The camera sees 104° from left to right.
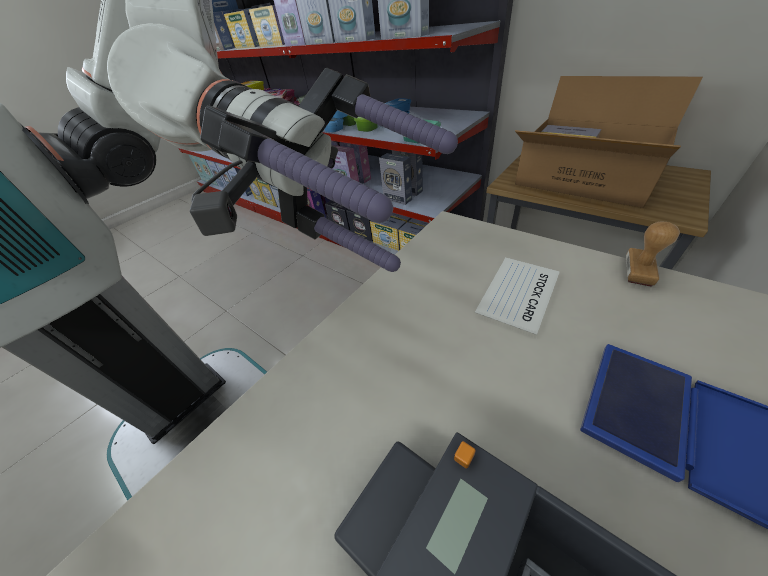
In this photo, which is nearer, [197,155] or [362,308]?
[362,308]

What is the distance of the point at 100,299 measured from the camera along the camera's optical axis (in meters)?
0.727

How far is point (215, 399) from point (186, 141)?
102.7cm

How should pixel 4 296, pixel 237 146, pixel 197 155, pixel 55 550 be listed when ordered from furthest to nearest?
pixel 197 155
pixel 55 550
pixel 4 296
pixel 237 146

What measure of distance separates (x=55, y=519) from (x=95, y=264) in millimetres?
1201

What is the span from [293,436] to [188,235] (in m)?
2.698

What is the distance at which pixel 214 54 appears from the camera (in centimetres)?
32.8

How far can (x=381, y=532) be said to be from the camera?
20.9 cm

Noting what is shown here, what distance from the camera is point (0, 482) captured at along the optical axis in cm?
118.6

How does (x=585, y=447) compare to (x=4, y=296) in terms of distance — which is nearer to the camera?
(x=585, y=447)

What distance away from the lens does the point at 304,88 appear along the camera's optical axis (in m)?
2.136

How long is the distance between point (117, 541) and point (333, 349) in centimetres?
24.5

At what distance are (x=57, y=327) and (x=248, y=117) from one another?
2.662 ft

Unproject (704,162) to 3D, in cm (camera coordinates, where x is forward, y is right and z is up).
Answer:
(119.6, 127.6, 50.0)

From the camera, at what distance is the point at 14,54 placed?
1.995 m

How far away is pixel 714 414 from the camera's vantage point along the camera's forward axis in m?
0.273

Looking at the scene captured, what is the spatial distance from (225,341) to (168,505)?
1.474 metres

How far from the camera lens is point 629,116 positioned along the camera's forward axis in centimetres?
114.1

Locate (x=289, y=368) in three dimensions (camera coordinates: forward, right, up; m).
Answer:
(0.361, -0.114, -0.097)

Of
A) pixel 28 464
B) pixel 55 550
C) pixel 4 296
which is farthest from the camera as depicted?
pixel 28 464

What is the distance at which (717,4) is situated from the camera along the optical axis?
966 mm

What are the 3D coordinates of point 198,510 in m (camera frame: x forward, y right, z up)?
(0.265, -0.163, -0.196)

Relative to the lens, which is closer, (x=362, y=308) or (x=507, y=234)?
(x=362, y=308)
